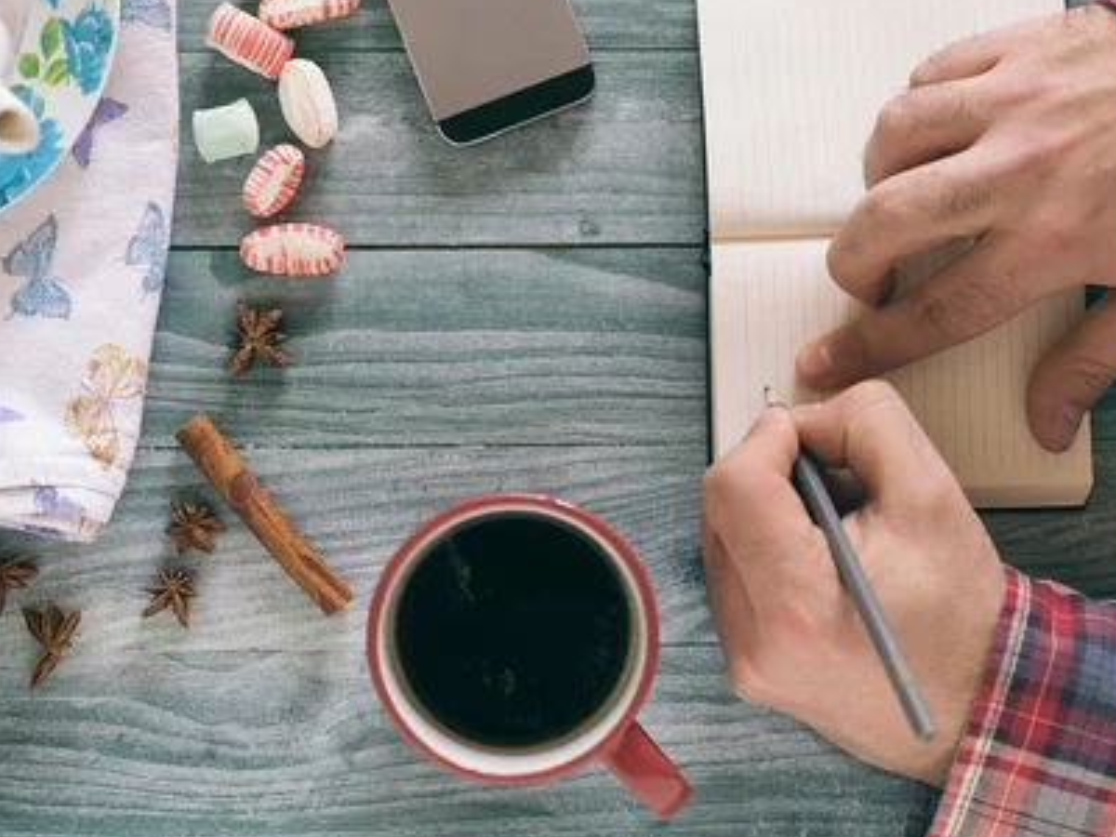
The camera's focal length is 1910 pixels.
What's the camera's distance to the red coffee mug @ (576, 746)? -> 586 millimetres.
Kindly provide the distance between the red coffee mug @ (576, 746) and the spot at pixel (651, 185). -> 215 millimetres.
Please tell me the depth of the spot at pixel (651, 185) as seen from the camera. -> 697 millimetres.
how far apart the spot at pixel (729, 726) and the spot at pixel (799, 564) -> 112 millimetres.
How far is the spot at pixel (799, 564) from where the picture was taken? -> 594 millimetres.
